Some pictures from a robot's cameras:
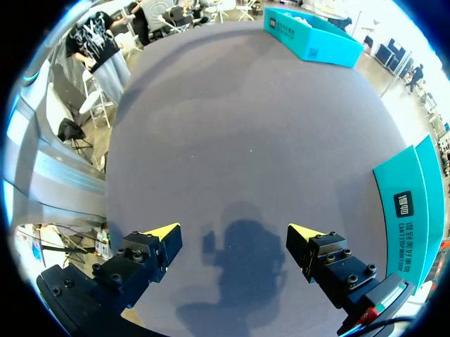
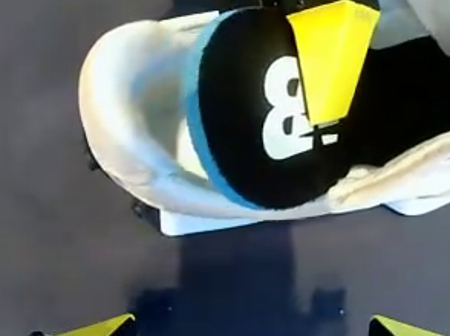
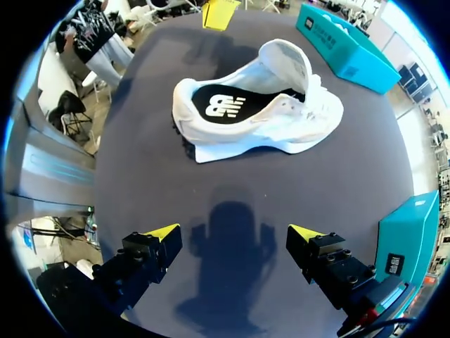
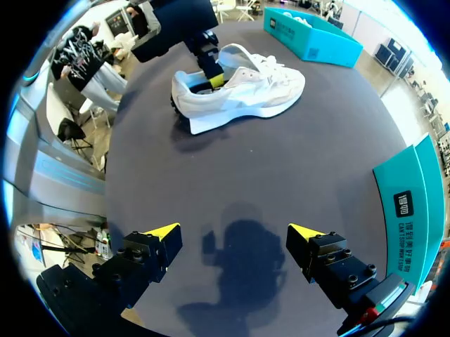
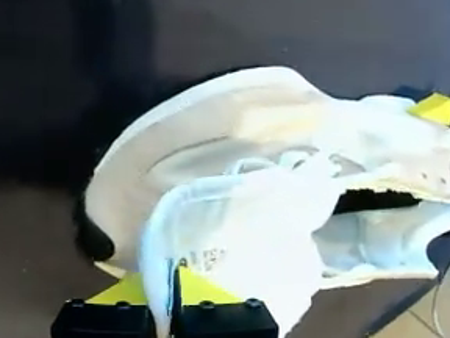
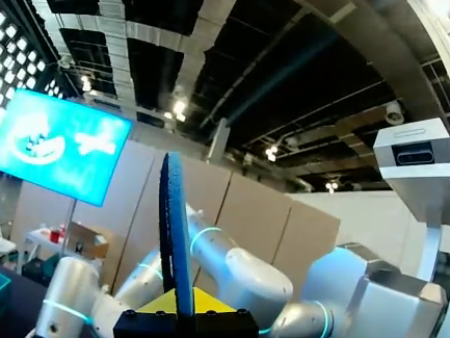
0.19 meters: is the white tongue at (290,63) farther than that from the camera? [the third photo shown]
nope

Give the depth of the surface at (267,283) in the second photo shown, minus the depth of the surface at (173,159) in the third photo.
-0.047 meters

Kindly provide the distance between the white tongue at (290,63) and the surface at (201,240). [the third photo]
around 0.269 meters

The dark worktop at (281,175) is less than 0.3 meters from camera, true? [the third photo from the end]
yep

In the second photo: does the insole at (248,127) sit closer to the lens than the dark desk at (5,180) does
yep

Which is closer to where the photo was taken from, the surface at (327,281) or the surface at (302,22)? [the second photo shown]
the surface at (302,22)

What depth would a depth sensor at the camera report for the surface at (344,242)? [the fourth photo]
around 0.063 meters

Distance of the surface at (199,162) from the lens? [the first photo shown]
around 0.268 meters

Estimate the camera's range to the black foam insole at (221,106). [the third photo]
around 0.177 meters

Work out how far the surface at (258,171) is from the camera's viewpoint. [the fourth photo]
around 0.256 meters

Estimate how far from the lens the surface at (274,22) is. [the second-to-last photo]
around 0.183 meters

